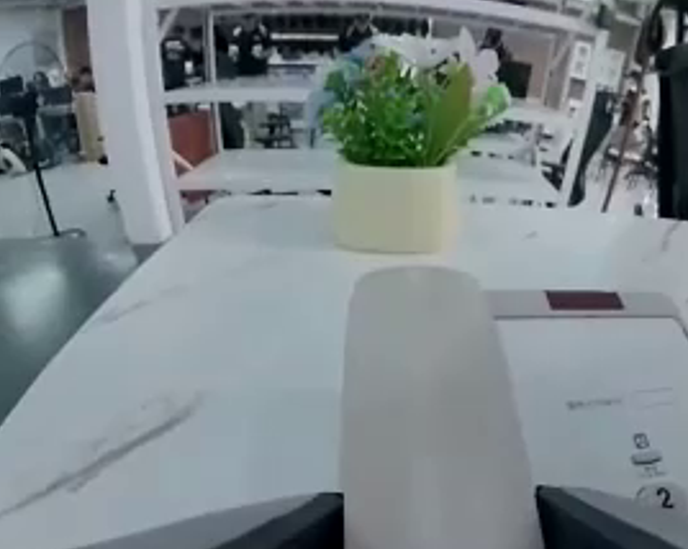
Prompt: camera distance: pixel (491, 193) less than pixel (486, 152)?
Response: Yes.

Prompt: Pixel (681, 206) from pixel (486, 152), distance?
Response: 1936 mm.

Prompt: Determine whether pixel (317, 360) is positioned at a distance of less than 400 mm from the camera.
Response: Yes.

